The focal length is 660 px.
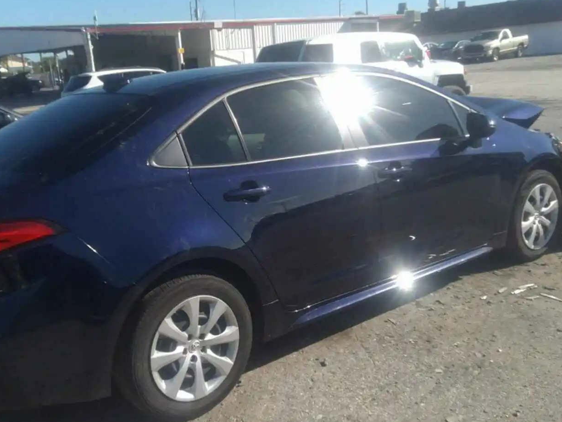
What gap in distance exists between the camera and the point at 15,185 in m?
2.91

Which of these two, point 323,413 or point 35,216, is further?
point 323,413

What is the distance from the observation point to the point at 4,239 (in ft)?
8.90

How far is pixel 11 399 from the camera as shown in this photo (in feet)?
9.28

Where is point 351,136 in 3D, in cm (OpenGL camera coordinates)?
(42, 45, -398)

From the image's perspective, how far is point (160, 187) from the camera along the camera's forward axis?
3134 mm

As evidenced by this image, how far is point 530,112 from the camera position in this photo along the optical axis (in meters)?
6.01

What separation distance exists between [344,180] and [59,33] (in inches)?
1220

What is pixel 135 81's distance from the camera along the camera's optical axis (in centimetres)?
397

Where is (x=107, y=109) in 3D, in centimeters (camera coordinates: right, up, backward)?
(-93, 54, -348)

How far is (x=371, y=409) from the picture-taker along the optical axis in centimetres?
337

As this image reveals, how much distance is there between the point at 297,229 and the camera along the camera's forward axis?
3583mm

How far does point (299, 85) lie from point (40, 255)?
6.18 ft

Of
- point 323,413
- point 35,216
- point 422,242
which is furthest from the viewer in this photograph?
point 422,242

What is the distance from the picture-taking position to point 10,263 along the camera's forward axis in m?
2.71

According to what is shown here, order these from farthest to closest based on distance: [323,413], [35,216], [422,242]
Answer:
[422,242]
[323,413]
[35,216]

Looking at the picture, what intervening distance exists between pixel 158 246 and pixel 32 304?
0.60 metres

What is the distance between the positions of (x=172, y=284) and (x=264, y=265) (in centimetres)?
57

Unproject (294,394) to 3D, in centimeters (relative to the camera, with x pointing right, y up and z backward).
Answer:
(7, -96, -352)

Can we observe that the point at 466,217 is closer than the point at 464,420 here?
No

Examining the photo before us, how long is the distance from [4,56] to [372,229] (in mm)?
41054

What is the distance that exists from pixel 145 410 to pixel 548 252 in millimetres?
3699

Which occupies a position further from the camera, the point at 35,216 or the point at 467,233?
the point at 467,233
